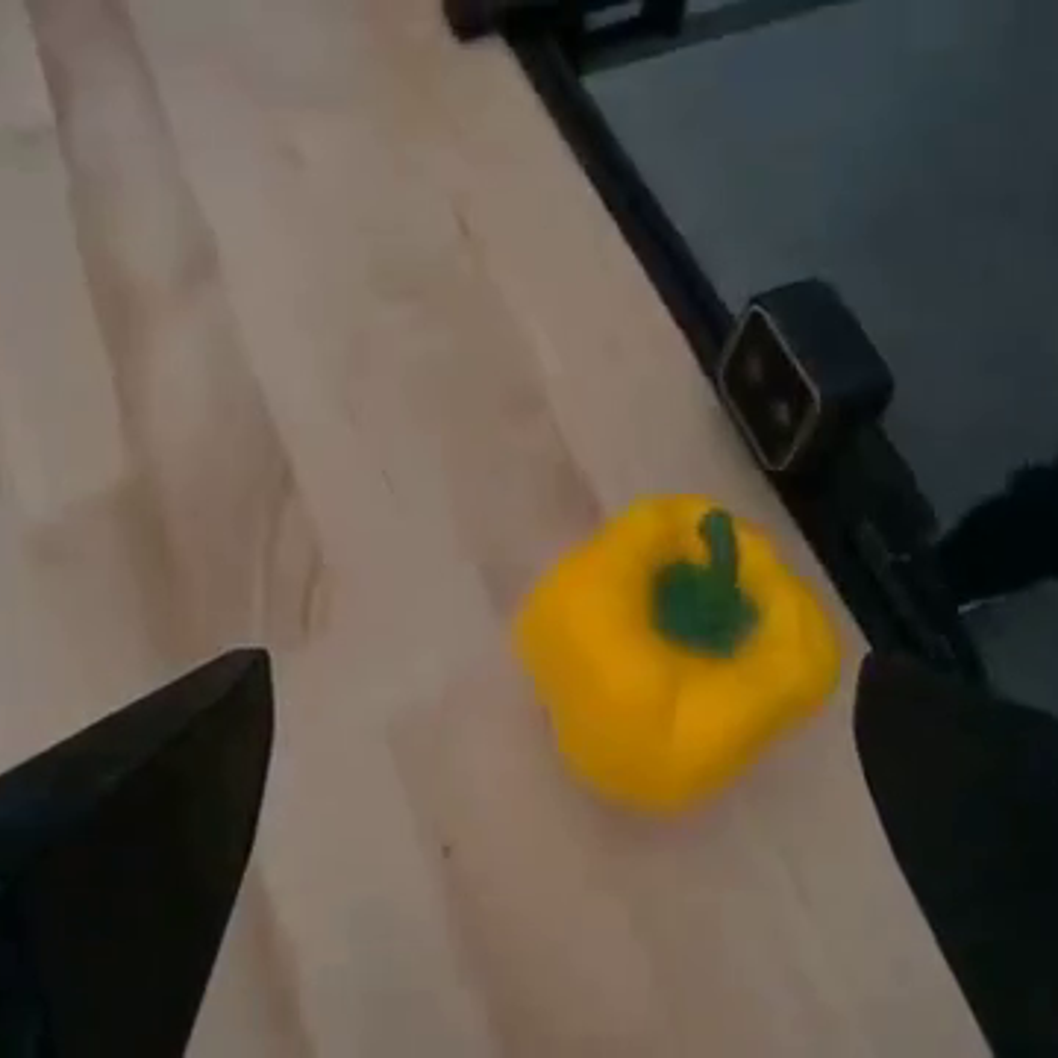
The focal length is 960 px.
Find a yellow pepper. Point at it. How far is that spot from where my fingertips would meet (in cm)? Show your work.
Where the fingertips would meet: pixel (583, 704), depth: about 11.0 cm
Yellow pepper: pixel (674, 636), depth: about 22.2 cm
Ahead = object depth - fingertip depth = 22.2 - 11.0 = 11.2 cm
Right of the fingertips: about 3.2 cm
Down from the fingertips: about 0.4 cm
Distance = sqrt(ahead^2 + right^2 + down^2) = sqrt(11.2^2 + 3.2^2 + 0.4^2) = 11.7 cm
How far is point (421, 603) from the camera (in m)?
0.31
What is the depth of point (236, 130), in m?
0.41
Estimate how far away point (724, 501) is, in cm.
31.9
